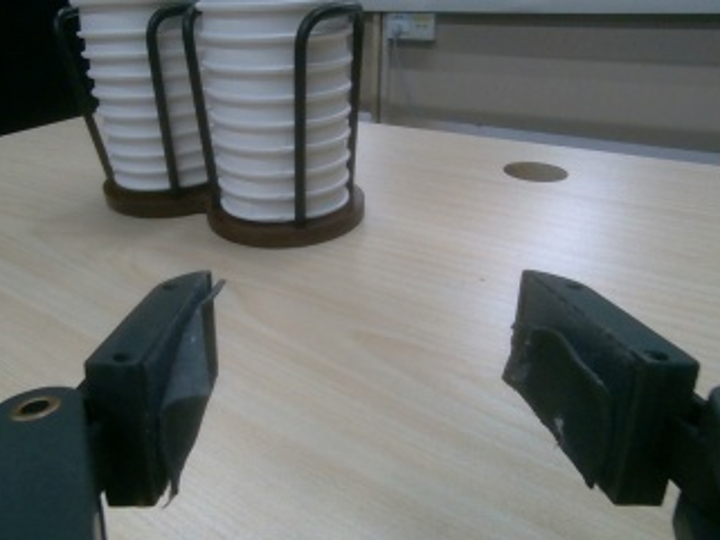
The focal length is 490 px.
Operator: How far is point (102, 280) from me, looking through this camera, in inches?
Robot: About 10.2 in from the camera.
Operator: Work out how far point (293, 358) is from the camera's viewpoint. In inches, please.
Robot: 8.0 in, roughly.
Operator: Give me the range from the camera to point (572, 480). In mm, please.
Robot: The depth is 156 mm.
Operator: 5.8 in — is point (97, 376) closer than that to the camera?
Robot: yes
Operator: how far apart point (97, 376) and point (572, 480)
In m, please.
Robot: I get 0.145 m.
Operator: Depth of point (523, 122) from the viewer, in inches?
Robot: Estimated at 66.5 in.
